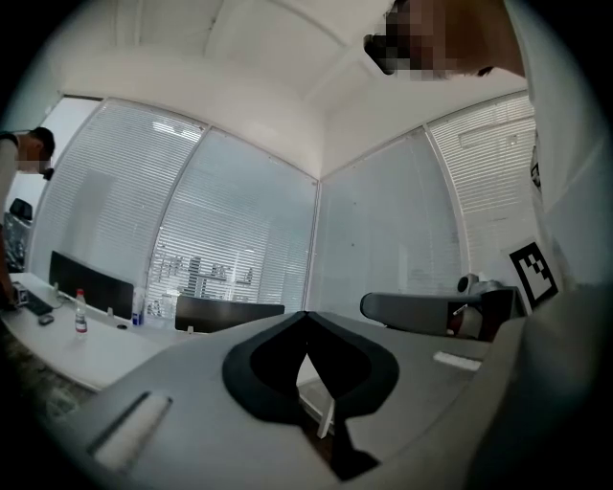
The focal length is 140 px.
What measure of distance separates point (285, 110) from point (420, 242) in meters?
1.92

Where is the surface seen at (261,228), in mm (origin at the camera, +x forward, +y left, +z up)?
(1098, 348, 119)

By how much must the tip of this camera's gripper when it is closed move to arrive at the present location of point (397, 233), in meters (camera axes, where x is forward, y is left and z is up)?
(0.674, -0.543, 0.110)

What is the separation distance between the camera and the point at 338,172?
1.32 metres

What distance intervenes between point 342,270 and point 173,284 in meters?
1.16

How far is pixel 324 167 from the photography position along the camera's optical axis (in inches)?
59.99

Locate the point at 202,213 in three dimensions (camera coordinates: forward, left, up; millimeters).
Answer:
(851, 706, 201)

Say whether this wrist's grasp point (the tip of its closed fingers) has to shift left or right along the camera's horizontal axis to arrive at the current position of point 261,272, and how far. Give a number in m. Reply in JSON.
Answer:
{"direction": "left", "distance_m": 0.348}

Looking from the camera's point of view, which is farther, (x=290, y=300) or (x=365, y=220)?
(x=290, y=300)

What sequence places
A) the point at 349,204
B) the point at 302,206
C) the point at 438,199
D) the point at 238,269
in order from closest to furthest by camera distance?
1. the point at 438,199
2. the point at 238,269
3. the point at 349,204
4. the point at 302,206

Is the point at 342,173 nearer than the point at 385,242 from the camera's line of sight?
No

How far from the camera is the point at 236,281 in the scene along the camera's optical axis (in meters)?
0.94

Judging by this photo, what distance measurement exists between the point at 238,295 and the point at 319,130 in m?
2.10

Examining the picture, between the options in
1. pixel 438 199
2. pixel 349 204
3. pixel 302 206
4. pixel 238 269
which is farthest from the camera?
pixel 302 206

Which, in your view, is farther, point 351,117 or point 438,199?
point 351,117

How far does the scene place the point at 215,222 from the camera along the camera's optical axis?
90.1 cm

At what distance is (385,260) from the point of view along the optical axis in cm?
81.0

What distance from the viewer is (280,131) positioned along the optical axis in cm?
127.2

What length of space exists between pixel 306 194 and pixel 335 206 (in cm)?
32.9

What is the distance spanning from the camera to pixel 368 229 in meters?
0.95

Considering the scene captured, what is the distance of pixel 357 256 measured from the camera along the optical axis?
3.192 feet

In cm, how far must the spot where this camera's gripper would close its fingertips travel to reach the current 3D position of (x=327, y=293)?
107.5

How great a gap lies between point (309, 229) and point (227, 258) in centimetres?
77.1

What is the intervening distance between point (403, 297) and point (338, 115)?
236.2 cm

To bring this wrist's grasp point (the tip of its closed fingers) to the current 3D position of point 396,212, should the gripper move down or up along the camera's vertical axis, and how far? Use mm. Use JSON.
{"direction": "up", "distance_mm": 246}

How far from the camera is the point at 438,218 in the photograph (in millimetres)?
617

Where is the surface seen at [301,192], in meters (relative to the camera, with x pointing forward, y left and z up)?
(1.357, 0.050, 0.493)
